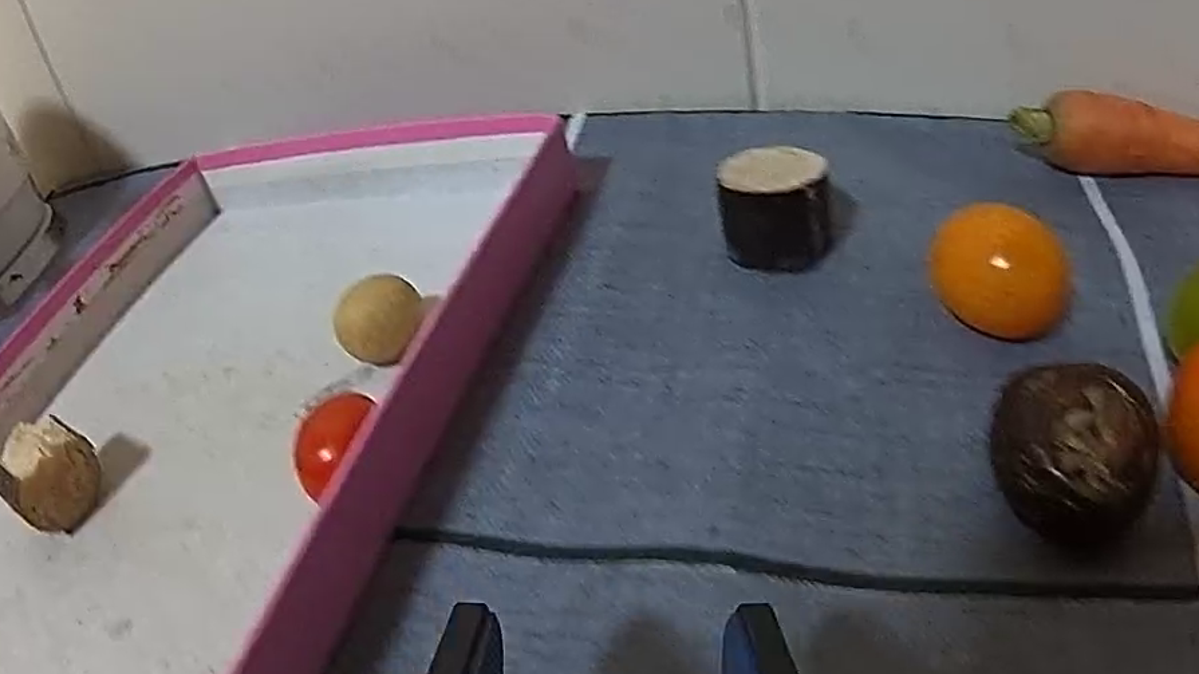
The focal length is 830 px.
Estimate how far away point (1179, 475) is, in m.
0.162
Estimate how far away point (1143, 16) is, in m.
0.233
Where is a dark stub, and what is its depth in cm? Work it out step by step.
Pixel: (773, 209)
Opposite edges: (718, 212), (831, 206)
Size in pixels = √((831 − 718)² + (212 − 206)²) = 113 px
Physical size ≈ 3.3 cm
Distance = focal length × physical size / size in pixels = 830 × 3.3 / 113 = 24.2 cm
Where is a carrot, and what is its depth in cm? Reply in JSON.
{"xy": [1146, 138], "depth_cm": 23.2}
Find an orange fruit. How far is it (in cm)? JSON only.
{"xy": [1001, 270], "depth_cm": 18.9}
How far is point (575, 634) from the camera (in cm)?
16.5
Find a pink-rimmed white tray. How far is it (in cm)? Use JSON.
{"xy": [362, 531], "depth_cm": 17.6}
